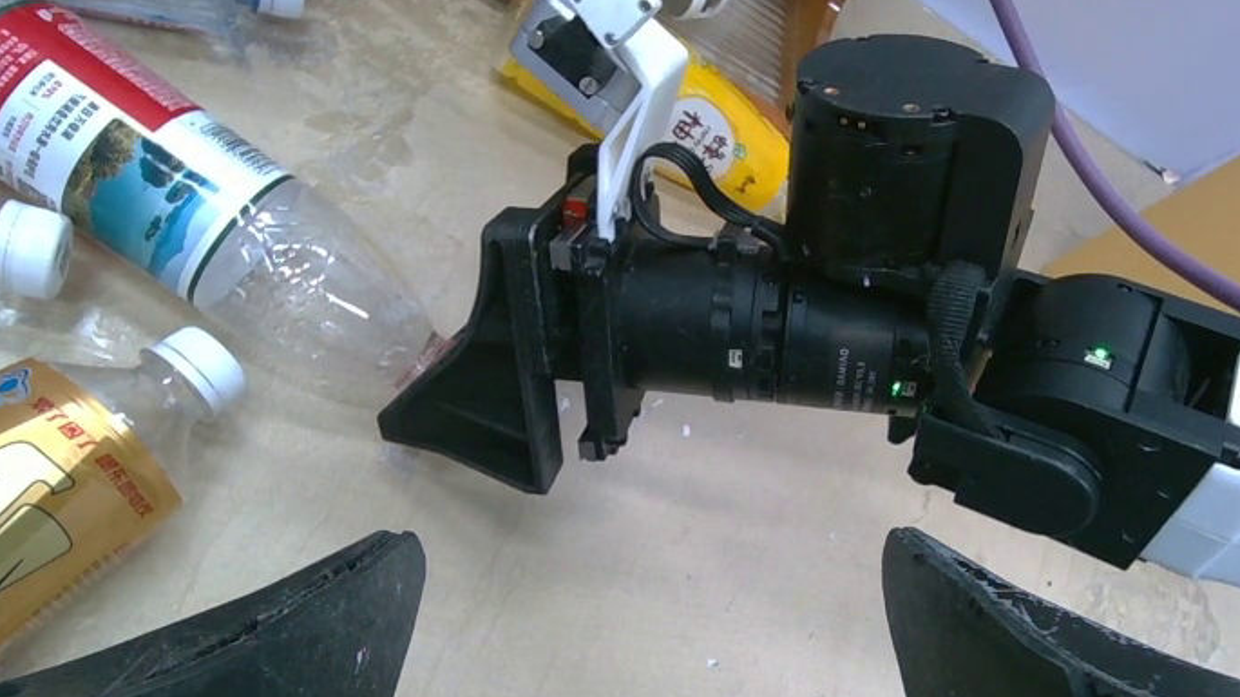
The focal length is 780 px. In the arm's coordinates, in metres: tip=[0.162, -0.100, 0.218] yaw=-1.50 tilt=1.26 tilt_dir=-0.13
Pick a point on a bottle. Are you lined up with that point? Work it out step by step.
Bottle: at (35, 95)
Where the gripper would land if lowered straight down: (389, 634)
Offset right in the picture ≈ -0.145 m
Offset up in the picture ≈ 0.157 m
Picture right, in the arm's axes = (cos(yaw), sin(yaw)) = (cos(-1.50), sin(-1.50)) = (0.071, -0.997)
Picture up, in the arm's axes = (-sin(yaw), cos(yaw)) = (0.997, 0.071)
Move = offset right × picture right + offset up × picture up = -0.145 × (0.071, -0.997) + 0.157 × (0.997, 0.071) = (0.146, 0.156) m
New position = tip + move = (0.162, -0.100) + (0.146, 0.156) = (0.308, 0.056) m
Length of the move = √(0.146² + 0.156²) = 0.214 m
Lined up (within 0.02 m)? 0.214 ≥ 0.02, so no
